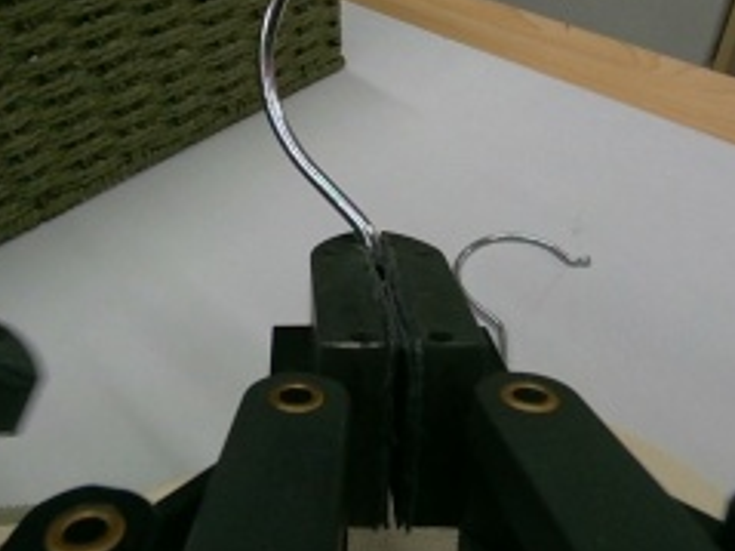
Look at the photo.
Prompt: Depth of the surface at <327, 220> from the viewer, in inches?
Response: 11.5

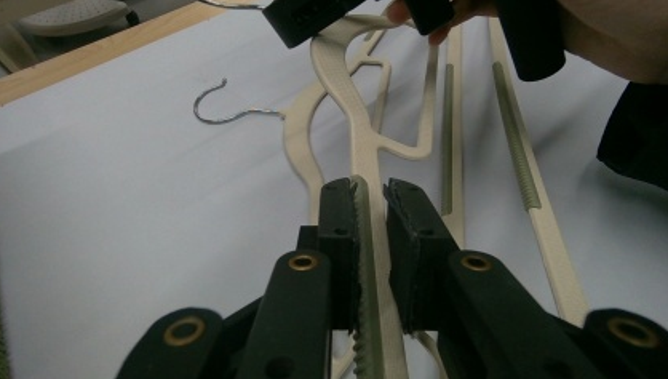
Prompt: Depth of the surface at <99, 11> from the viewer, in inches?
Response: 57.8

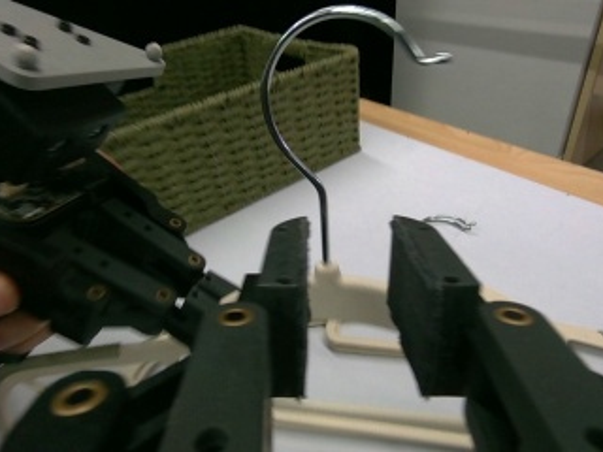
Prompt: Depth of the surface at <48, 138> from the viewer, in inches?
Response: 5.5

